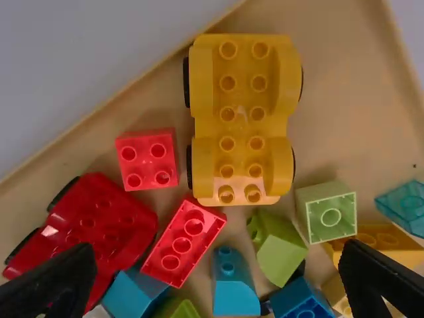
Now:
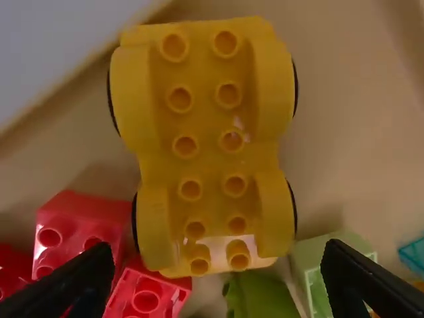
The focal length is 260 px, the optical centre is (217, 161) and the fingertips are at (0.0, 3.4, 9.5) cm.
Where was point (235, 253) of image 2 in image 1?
[252, 190]
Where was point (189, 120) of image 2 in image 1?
[231, 97]
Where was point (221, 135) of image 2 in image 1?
[251, 109]
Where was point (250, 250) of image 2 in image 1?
[261, 190]
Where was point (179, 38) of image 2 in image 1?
[232, 44]
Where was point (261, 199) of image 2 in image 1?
[272, 155]
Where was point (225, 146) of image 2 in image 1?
[253, 117]
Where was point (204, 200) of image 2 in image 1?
[235, 152]
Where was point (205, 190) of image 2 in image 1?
[236, 145]
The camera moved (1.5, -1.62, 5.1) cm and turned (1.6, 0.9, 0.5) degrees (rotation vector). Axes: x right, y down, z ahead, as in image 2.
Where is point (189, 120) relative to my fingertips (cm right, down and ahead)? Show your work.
Match in image 1: (231, 97)
Lens distortion: small
Without the rotation = (231, 97) rotated by (-1.6, -0.9, -0.5) degrees = (226, 105)
Parallax in x = 226 - 189 = 37 px
Pixels from centre = 226 - 217 = 9 px
Depth = (focal length * move right - pixels from centre * move ahead) / parallax = (260 * 1.5 - 9 * 5.1) / 37 = (390 - 45.9) / 37 = 344.1 / 37 = 9.3 cm
Right of the camera = (x - centre x) * depth / focal length = (189 - 217) * 9.3 / 260 = -1.0 cm
Down from the camera = (y - centre y) * depth / focal length = (120 - 161) * 9.3 / 260 = -1.5 cm
From the fingertips = (right, down, depth) - fingertips = (-1.0, -1.5, 9.3) - (0.0, 3.4, 9.5) = (-1.0, -4.9, -0.2) cm
Between the fingers? no
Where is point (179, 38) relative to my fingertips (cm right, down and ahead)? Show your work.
Match in image 1: (232, 44)
Lens distortion: small
Without the rotation = (232, 44) rotated by (-1.6, -0.9, -0.5) degrees = (227, 53)
Parallax in x = 227 - 179 = 48 px
Pixels from centre = 227 - 217 = 10 px
Depth = (focal length * move right - pixels from centre * move ahead) / parallax = (260 * 1.5 - 10 * 5.1) / 48 = (390 - 51) / 48 = 339 / 48 = 7.1 cm
Right of the camera = (x - centre x) * depth / focal length = (179 - 217) * 7.1 / 260 = -1.0 cm
Down from the camera = (y - centre y) * depth / focal length = (38 - 161) * 7.1 / 260 = -3.4 cm
From the fingertips = (right, down, depth) - fingertips = (-1.0, -3.4, 7.1) - (0.0, 3.4, 9.5) = (-1.0, -6.8, -2.4) cm
Between the fingers? no
